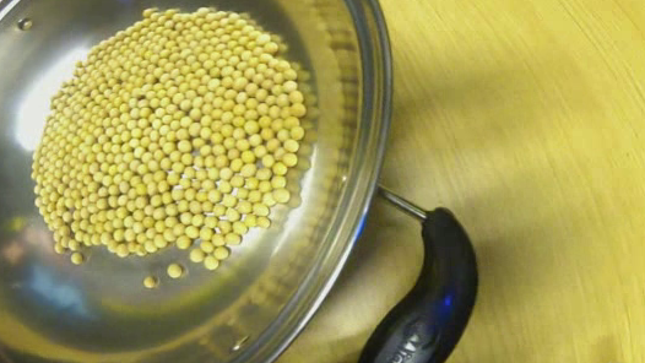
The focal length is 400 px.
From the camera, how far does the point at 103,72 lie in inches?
8.04

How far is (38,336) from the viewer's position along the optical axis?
0.482 ft

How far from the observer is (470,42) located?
0.614 ft

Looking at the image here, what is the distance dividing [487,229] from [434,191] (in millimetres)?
31

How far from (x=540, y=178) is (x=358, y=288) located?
0.337 ft

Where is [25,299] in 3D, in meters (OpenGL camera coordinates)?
(-0.165, -0.069, -0.161)

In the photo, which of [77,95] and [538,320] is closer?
[538,320]

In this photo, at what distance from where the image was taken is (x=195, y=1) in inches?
8.06

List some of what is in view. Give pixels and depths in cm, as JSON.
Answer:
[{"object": "worktop", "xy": [592, 81], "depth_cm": 17.0}]

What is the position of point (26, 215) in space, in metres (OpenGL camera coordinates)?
(-0.181, -0.017, -0.189)

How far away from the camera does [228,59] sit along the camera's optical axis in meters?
0.192

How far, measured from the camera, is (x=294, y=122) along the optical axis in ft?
0.582

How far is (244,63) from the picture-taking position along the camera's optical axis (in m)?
0.190

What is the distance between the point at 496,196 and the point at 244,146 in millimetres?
118

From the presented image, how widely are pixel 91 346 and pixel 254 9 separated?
0.213m

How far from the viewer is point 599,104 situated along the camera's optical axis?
0.166 m
